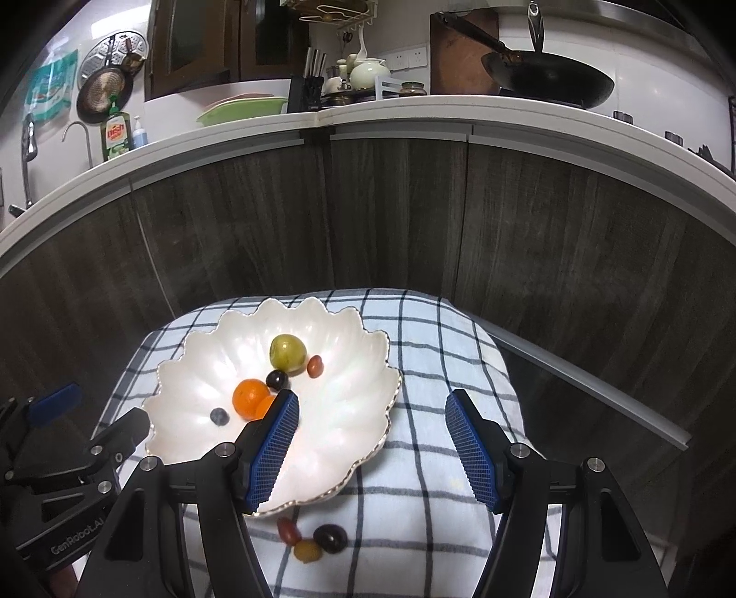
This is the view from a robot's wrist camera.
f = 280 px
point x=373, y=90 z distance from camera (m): 0.775
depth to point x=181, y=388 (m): 0.287
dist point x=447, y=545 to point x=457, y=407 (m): 0.180
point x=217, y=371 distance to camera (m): 0.334
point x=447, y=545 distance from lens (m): 0.176
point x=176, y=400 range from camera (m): 0.271
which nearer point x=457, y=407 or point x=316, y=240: point x=457, y=407
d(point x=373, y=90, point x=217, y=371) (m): 1.009
